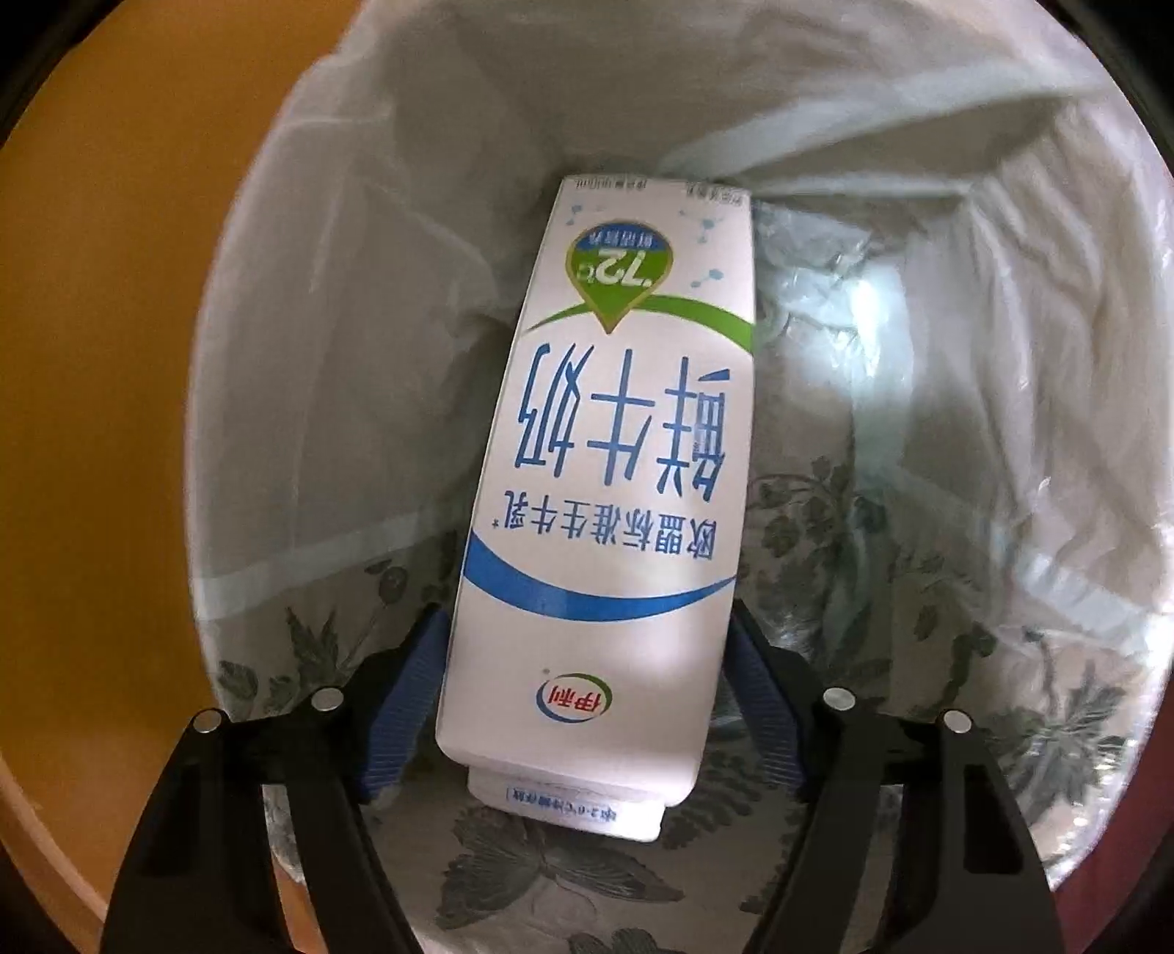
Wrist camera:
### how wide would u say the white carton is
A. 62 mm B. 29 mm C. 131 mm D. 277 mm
A. 62 mm

